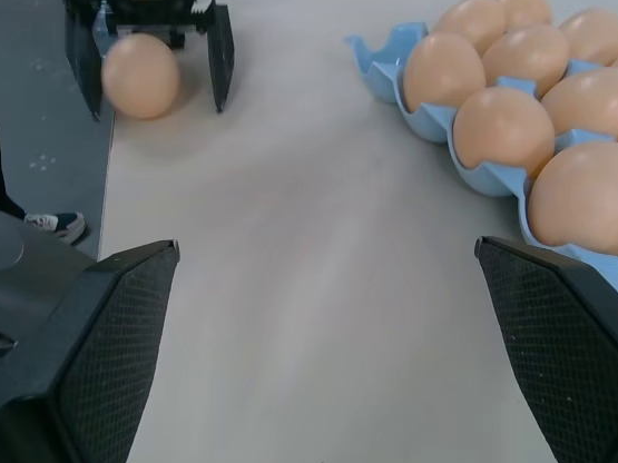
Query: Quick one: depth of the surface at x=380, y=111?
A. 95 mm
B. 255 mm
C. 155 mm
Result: B
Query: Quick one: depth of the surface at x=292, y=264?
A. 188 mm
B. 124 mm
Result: A
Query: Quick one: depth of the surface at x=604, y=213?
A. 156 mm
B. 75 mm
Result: A
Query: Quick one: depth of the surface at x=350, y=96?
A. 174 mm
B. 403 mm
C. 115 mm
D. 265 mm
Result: D
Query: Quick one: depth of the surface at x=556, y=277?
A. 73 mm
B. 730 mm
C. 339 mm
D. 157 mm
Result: A
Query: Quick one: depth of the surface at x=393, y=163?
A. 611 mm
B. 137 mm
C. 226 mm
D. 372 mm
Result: C
